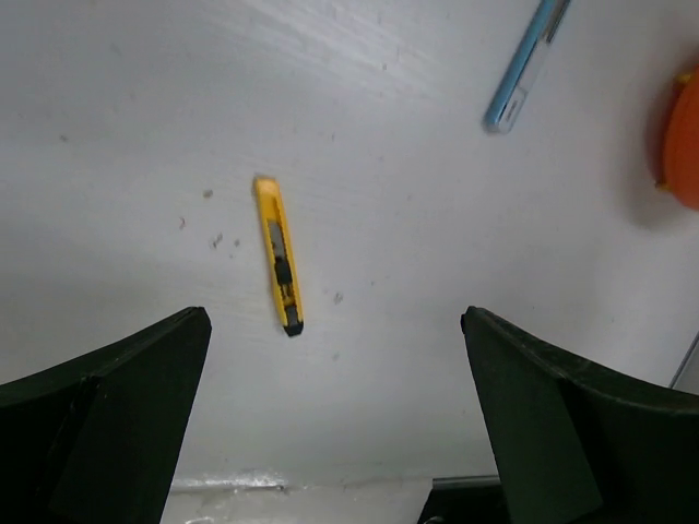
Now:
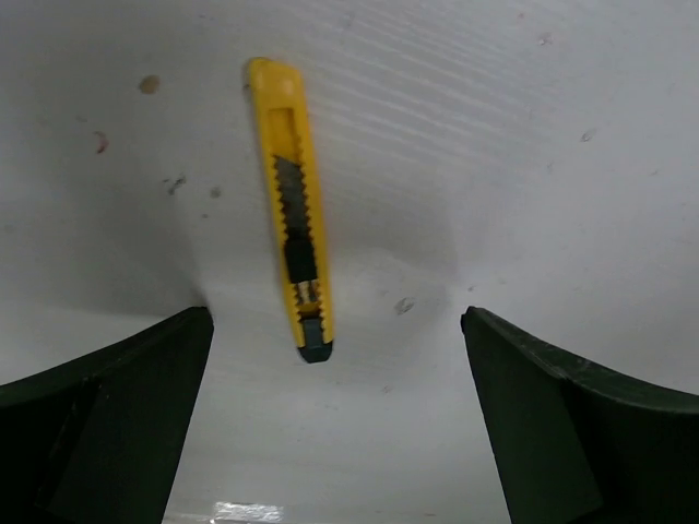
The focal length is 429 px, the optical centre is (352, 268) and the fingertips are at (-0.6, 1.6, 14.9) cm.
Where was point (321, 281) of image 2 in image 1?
[294, 284]
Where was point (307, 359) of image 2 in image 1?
[289, 334]
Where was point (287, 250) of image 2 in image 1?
[276, 268]
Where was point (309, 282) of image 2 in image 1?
[287, 285]
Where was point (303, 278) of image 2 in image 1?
[285, 282]
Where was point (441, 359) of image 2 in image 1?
[366, 329]
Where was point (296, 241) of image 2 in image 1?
[280, 263]
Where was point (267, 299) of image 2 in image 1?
[264, 300]
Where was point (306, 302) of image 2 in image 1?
[286, 298]
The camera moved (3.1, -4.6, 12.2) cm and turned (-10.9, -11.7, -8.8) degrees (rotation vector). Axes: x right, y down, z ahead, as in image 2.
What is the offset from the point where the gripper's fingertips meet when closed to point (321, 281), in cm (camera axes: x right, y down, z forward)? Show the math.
Same point in image 1: (294, 284)
Lens distortion: small
Without the rotation = (294, 284) rotated by (10.9, 11.7, 8.8) degrees = (386, 200)
Parallax in y = 200 - 281 = -81 px
Pixels from centre = 200 - 268 = -68 px
Depth = (focal length * move down - pixels from centre * move ahead) / parallax = (429 * (-4.6) - (-68) * 12.2) / (-81) = (-1973.4 - (-829.6)) / (-81) = -1143.8 / (-81) = 14.1 cm
Right of the camera = (x - centre x) * depth / focal length = (321 - 352) * 14.1 / 429 = -1.0 cm
Down from the camera = (y - centre y) * depth / focal length = (281 - 268) * 14.1 / 429 = 0.4 cm
From the fingertips = (right, down, depth) - fingertips = (-1.0, 0.4, 14.1) - (-0.6, 1.6, 14.9) = (-0.4, -1.2, -0.8) cm
Would closing now pinch that exact spot? maybe
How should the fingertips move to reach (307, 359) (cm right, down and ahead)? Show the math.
Same point in image 1: (289, 334)
Lens distortion: small
Without the rotation = (289, 334) rotated by (10.9, 11.7, 8.8) degrees = (374, 248)
Parallax in y = 248 - 359 = -111 px
Pixels from centre = 248 - 268 = -20 px
Depth = (focal length * move down - pixels from centre * move ahead) / parallax = (429 * (-4.6) - (-20) * 12.2) / (-111) = (-1973.4 - (-244)) / (-111) = -1729.4 / (-111) = 15.6 cm
Right of the camera = (x - centre x) * depth / focal length = (307 - 352) * 15.6 / 429 = -1.6 cm
Down from the camera = (y - centre y) * depth / focal length = (359 - 268) * 15.6 / 429 = 3.3 cm
From the fingertips = (right, down, depth) - fingertips = (-1.6, 3.3, 15.6) - (-0.6, 1.6, 14.9) = (-1.0, 1.7, 0.7) cm
Would closing now pinch that exact spot? maybe
